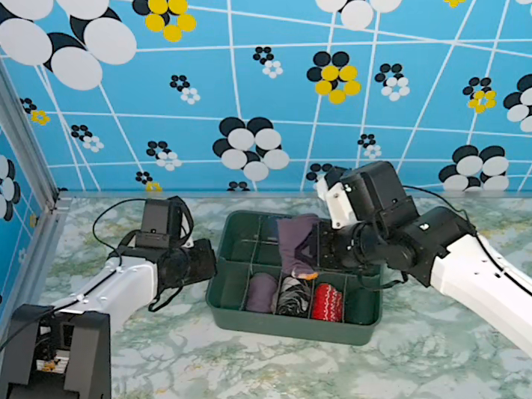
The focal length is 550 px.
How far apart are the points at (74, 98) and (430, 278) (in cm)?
80.2
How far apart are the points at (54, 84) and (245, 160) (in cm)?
40.8
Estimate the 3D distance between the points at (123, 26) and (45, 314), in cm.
62.0
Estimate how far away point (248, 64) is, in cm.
103.5
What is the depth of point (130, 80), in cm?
104.8
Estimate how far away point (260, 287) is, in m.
0.998
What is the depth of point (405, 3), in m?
0.940
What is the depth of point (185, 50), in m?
1.001
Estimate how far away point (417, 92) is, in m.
1.080
